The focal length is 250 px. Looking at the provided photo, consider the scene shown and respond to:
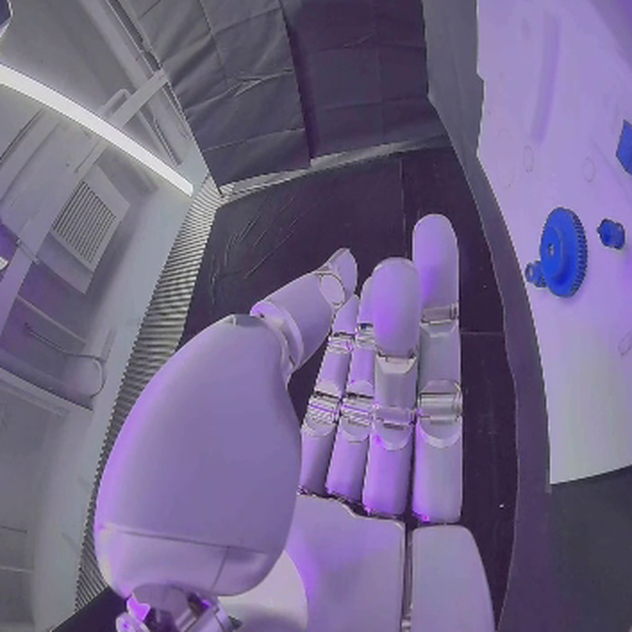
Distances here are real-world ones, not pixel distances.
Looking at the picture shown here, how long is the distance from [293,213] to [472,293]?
0.815 meters

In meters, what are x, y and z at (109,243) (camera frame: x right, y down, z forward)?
(-1.634, -0.531, 1.510)

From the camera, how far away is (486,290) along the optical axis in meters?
0.767

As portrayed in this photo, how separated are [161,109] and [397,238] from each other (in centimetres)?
229.3

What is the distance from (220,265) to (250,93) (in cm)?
68.9

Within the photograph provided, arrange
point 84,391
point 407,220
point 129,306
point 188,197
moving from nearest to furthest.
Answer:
point 407,220
point 84,391
point 129,306
point 188,197

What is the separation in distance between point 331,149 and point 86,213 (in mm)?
1816

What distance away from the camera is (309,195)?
1.173m

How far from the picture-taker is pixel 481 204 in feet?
1.093

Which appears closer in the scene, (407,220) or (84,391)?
(407,220)

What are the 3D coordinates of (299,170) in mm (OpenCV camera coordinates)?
(-77, -647, 1286)

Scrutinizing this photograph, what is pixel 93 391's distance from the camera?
1.215 m

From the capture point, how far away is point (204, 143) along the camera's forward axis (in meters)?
1.121

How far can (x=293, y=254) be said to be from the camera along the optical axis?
3.420ft

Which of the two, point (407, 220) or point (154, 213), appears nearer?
point (407, 220)

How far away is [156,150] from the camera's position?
1.730m

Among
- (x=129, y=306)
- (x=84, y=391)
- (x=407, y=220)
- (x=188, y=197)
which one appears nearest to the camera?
(x=407, y=220)

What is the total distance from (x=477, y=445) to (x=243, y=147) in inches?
56.07

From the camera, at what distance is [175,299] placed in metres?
1.249

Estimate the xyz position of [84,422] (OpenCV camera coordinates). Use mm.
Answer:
(-1544, 539, 1096)

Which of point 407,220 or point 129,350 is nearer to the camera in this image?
point 407,220

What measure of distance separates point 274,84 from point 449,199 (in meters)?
0.835

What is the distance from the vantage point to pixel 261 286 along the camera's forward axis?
1.024 m
